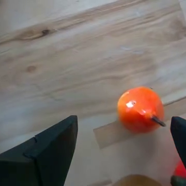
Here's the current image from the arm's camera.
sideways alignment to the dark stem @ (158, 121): right by 2.2 centimetres
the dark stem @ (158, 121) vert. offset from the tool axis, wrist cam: up by 0.2 centimetres
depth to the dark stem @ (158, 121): 10.8 centimetres
